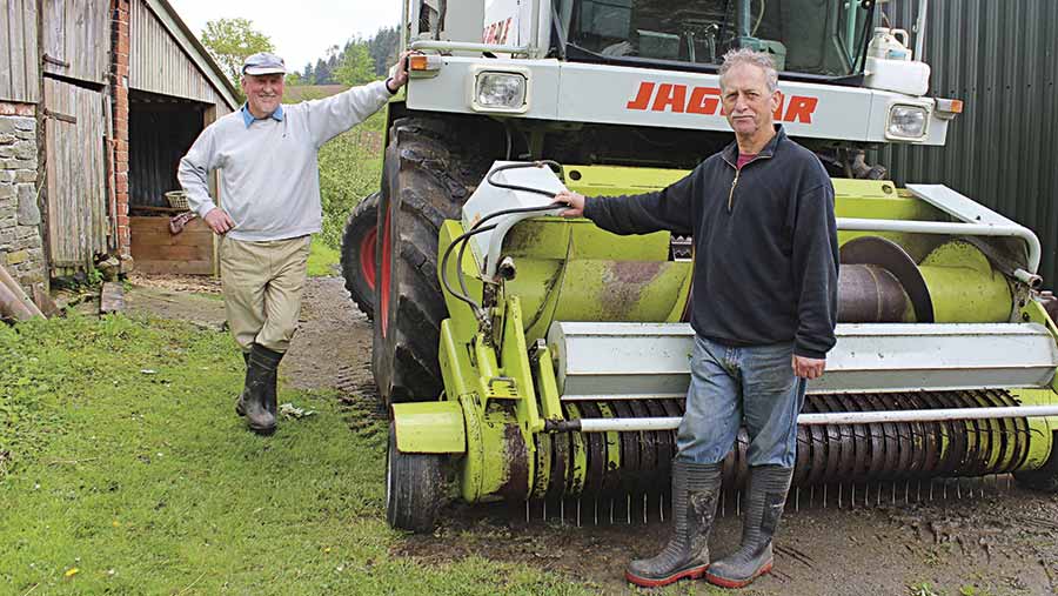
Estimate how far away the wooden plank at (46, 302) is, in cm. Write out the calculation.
Edges: (35, 283), (57, 316)
Physical size ≈ 31.2 cm
Size in the image = √((57 - 35)² + (316 - 283)²) = 40 px
Focal length ≈ 990 px
Depth = focal length · physical size / size in the image = 990 · 31.2 / 40 = 772.2 cm
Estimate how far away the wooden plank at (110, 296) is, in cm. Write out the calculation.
Edges: (112, 282), (112, 313)
Physical size ≈ 26.8 cm
Size in the image = 313 - 282 = 31 px
Depth = focal length · physical size / size in the image = 990 · 26.8 / 31 = 855.9 cm
